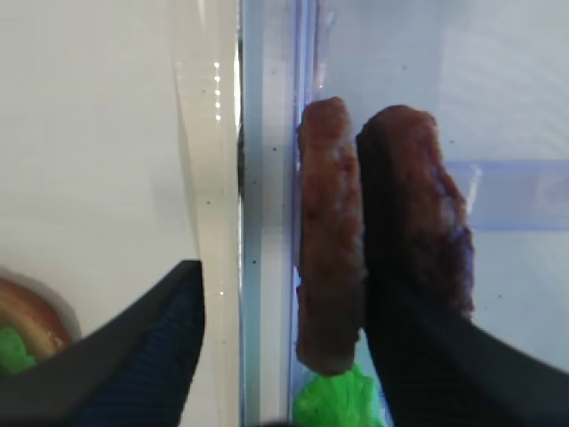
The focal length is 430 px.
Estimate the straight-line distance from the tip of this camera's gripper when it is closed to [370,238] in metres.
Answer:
0.030

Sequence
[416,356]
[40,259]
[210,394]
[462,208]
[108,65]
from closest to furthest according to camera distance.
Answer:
[416,356] → [462,208] → [108,65] → [40,259] → [210,394]

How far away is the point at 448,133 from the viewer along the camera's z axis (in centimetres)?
19.3

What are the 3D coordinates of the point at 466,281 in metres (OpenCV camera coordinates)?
(0.042, 0.019, 0.103)

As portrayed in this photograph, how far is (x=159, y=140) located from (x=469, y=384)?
0.154 metres

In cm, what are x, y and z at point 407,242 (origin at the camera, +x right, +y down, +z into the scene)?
(3.0, 1.0, 10.6)

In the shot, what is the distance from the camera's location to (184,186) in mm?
191

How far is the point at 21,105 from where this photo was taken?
0.579 ft

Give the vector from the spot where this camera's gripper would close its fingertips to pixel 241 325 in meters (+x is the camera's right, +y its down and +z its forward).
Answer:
(-0.022, 0.037, 0.093)

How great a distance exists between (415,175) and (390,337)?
4.1cm

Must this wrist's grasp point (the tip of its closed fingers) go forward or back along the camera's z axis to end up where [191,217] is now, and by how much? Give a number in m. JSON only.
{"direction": "forward", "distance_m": 0.073}

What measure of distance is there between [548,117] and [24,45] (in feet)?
0.723

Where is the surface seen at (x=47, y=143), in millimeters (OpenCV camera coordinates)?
(-99, -23, 182)

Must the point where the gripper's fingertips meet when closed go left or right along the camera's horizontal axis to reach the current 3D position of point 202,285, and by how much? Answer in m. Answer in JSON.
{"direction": "left", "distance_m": 0.023}

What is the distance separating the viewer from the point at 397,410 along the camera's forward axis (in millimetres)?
97

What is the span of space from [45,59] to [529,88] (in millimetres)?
200

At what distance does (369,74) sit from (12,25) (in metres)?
0.142

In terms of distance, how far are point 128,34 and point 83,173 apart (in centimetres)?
6.1

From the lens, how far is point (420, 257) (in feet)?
0.343

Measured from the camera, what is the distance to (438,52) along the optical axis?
0.182m

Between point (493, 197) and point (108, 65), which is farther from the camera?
point (493, 197)

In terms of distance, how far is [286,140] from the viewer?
0.190m

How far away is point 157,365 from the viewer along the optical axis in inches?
3.24

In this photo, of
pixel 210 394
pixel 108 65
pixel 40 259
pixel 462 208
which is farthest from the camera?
pixel 210 394

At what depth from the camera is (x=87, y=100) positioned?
178mm

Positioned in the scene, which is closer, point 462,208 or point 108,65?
point 462,208

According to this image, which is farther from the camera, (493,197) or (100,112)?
(493,197)
